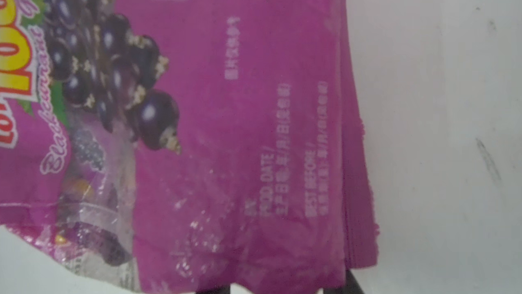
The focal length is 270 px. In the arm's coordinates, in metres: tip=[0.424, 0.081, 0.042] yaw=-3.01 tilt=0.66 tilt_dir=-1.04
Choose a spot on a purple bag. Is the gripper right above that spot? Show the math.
Purple bag: pixel (167, 154)
Going straight down, the gripper lands at: (281, 244)
Gap right in the image ~ -0.019 m
Gap up in the image ~ 0.038 m
Image right, in the arm's axes = (cos(yaw), sin(yaw)) = (cos(-3.01), sin(-3.01)) = (-0.991, -0.131)
Image up, in the arm's axes = (-sin(yaw), cos(yaw)) = (0.131, -0.991)
Move = gap right * image right + gap up * image up = -0.019 * (-0.991, -0.131) + 0.038 * (0.131, -0.991) = (0.024, -0.035) m
New position = tip + move = (0.424, 0.081) + (0.024, -0.035) = (0.448, 0.046) m
Distance to move = sqrt(0.024**2 + (-0.035)**2) = 0.042 m
Lined up (within 0.02 m)? 0.042 >= 0.02, so no
